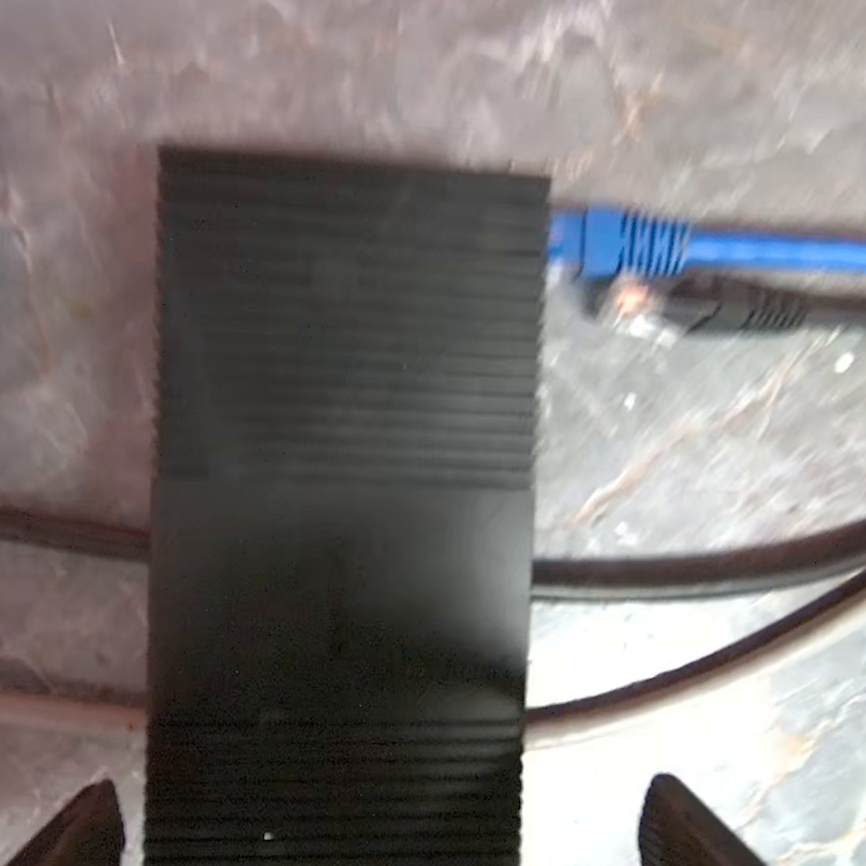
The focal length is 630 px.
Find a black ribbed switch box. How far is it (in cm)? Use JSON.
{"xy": [343, 339], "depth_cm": 10.8}
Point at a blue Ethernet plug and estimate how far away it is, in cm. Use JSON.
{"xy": [624, 242], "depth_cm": 13.4}
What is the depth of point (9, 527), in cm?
12.9
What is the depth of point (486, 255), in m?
0.108
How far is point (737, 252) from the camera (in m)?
0.137
